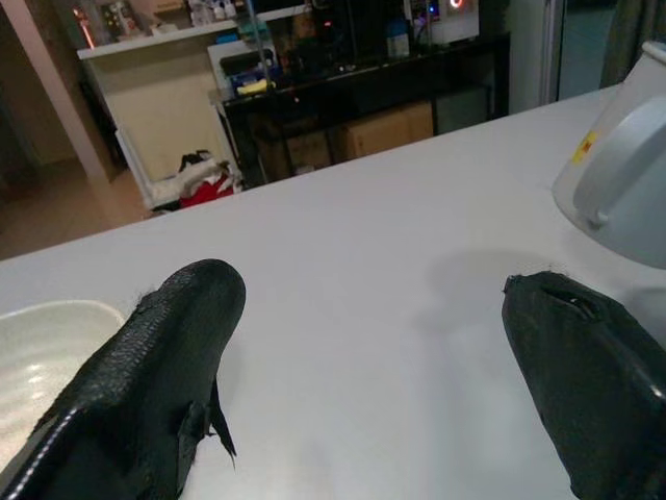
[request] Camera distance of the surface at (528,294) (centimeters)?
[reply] approx. 9.1 centimeters
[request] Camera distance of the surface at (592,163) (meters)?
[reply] approx. 0.167 meters
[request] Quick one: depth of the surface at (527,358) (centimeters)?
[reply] approx. 9.2 centimeters
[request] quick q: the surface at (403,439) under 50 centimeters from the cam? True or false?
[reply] true
